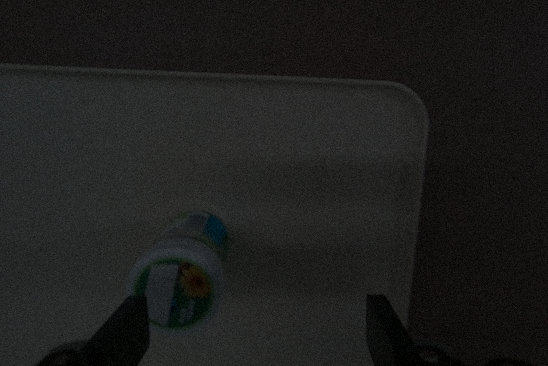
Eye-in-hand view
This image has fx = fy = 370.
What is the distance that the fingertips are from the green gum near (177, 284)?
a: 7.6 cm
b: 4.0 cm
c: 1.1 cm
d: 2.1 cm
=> a
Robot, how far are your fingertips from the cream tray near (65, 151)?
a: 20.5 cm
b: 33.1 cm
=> a
